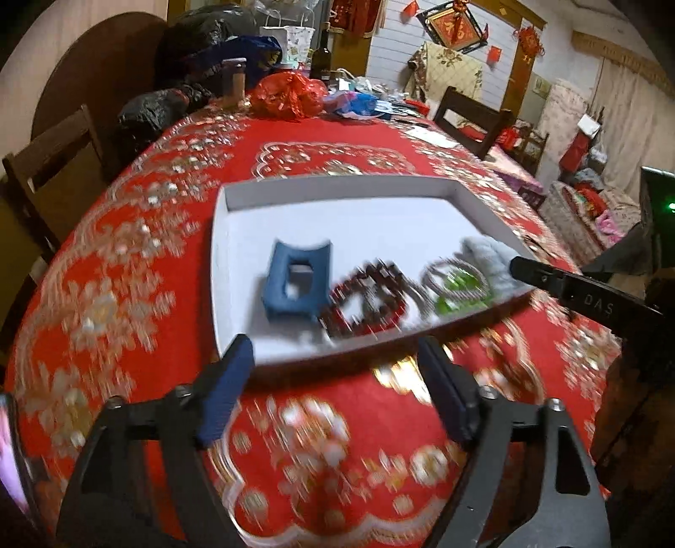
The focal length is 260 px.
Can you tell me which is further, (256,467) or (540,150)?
(540,150)

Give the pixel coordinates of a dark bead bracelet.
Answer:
[367, 299]

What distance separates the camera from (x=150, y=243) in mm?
237

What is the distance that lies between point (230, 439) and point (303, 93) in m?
0.722

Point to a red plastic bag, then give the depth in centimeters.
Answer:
[291,95], 54.9 centimeters

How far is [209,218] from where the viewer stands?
27.4 centimetres

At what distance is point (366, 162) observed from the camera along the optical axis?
0.424 meters

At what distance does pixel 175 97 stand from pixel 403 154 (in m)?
0.836

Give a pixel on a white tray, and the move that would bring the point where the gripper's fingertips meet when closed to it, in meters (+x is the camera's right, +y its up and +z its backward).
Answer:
[338,186], offset (0.005, 0.147, -0.177)

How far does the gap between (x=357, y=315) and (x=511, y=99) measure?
368.2 cm

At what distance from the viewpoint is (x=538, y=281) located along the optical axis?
154 mm

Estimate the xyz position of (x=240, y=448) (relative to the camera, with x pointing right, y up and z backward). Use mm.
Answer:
(-59, -108, -130)

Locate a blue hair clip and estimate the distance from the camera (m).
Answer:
(295, 278), 0.225 m

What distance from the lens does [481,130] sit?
7.882 feet

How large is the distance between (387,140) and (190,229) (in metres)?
0.478

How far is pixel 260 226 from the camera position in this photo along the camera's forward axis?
26.9cm

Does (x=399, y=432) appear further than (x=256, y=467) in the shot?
Yes

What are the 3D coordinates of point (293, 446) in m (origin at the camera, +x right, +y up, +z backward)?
(-0.025, -0.106, -0.136)

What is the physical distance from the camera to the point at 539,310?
0.779 feet

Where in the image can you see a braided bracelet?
[456, 270]

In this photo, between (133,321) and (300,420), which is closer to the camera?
(300,420)

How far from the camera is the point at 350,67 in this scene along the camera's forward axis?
1.982 m
